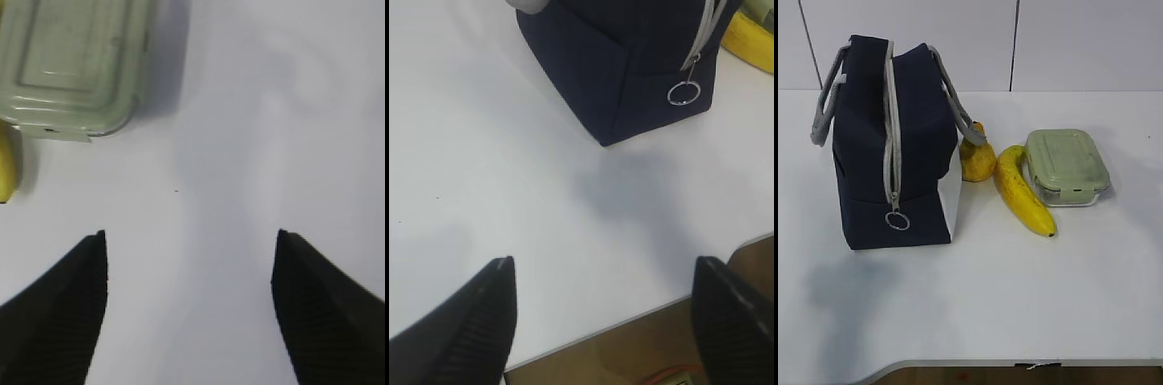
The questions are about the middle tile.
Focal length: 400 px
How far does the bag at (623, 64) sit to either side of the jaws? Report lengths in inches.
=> Right 0.7 in
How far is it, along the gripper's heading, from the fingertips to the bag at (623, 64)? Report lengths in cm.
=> 23.7 cm
